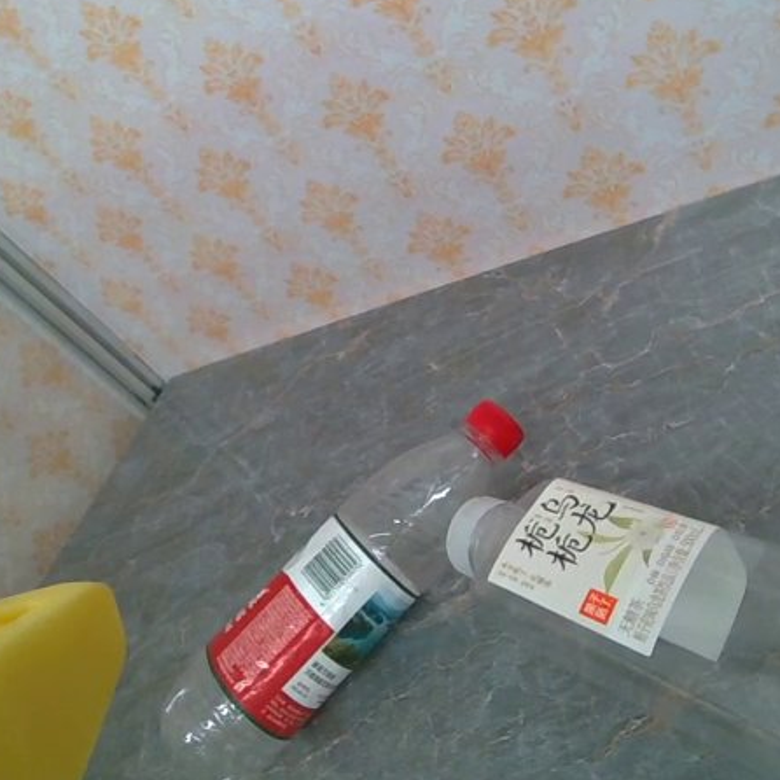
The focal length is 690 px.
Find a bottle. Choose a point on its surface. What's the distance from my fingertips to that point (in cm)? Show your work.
Where the fingertips would meet: at (461, 617), depth ≈ 9.3 cm
Bottle: at (305, 632), depth ≈ 31.9 cm
Ahead = object depth - fingertip depth = 31.9 - 9.3 = 22.6 cm
Right of the fingertips ≈ -7.2 cm
Down from the fingertips ≈ 9.2 cm
Total distance = sqrt(ahead^2 + right^2 + down^2) = sqrt(22.6^2 + (-7.2)^2 + 9.2^2) = 25.4 cm
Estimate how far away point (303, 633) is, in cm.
31.9
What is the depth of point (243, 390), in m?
0.64
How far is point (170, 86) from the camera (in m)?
0.52
